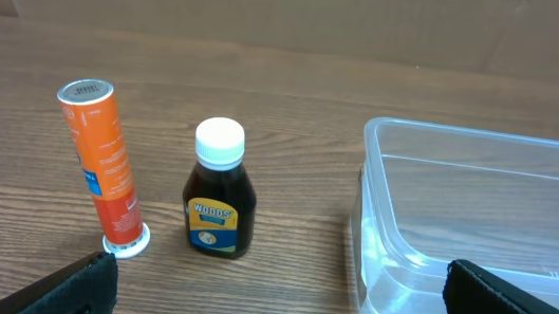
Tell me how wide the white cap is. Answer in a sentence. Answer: The white cap has a width of 0.028 meters.
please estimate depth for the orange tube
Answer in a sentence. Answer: The distance from the camera to the orange tube is 0.198 meters.
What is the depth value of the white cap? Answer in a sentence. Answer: The white cap sits 0.202 meters from the camera.
